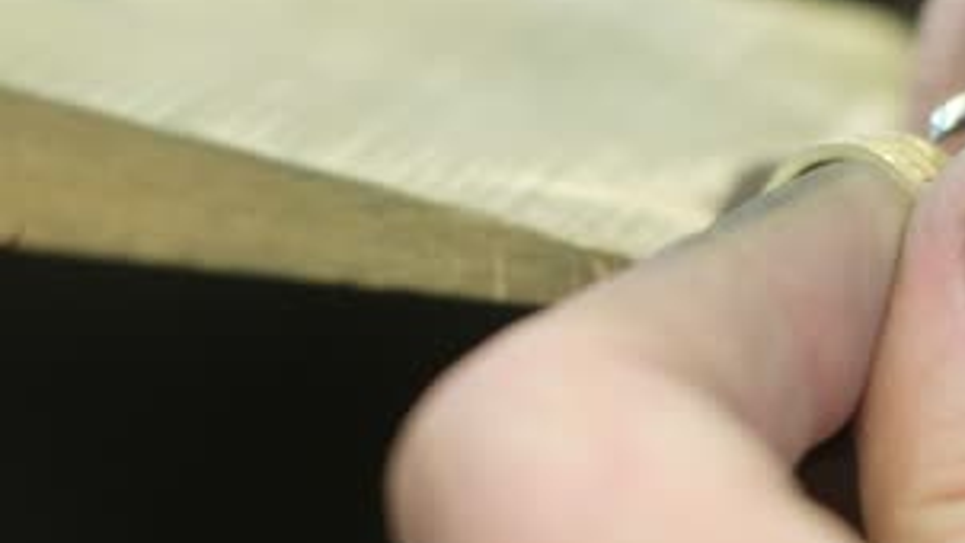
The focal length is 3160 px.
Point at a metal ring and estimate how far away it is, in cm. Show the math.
Position in the image: (873, 151)
Endpoints: (774, 170), (947, 158)
Apparent span = √((947 − 774)² + (170 − 158)²) = 173 px
Real span ≈ 1.7 cm
Depth = focal length × real span ÷ apparent span = 3160 × 1.7 ÷ 173 = 31.1 cm
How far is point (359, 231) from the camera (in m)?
0.341
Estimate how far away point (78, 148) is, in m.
0.347
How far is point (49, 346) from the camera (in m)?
0.335
